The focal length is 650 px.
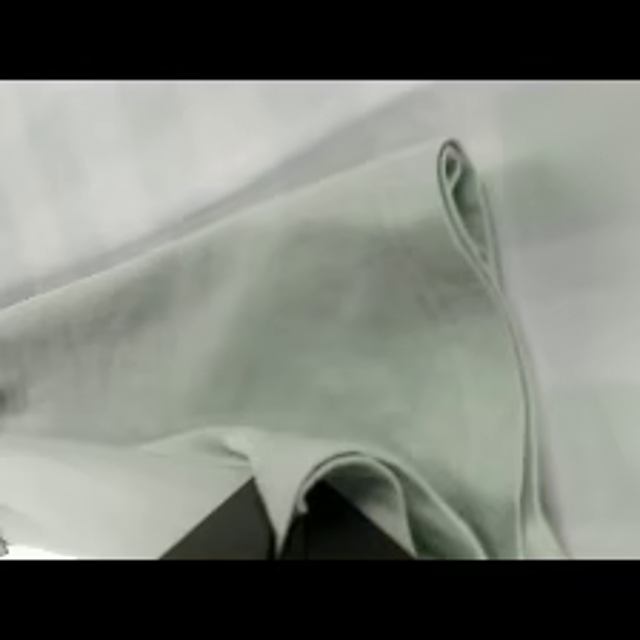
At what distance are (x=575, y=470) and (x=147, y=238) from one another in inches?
7.56

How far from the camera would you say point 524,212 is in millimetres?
186

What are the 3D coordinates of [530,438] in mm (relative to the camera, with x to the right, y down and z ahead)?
(76, 25, 199)

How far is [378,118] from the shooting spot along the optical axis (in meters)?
0.207

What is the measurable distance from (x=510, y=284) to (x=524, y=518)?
2.80 inches

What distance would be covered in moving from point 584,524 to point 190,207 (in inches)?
7.21

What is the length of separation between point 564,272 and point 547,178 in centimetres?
2.6

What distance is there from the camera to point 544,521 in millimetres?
198

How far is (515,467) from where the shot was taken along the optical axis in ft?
0.649

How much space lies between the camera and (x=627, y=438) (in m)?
0.183

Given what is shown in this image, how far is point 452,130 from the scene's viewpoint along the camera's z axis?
0.634ft

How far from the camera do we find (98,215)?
1.000 ft

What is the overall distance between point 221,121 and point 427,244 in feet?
0.324

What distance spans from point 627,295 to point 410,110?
83mm

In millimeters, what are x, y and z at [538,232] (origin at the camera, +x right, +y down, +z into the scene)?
(73, -35, 184)

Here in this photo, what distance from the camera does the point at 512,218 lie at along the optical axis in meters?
0.188

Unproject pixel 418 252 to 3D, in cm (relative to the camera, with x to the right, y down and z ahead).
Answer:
(4.3, -3.2, 20.2)

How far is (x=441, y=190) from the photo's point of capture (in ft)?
0.636
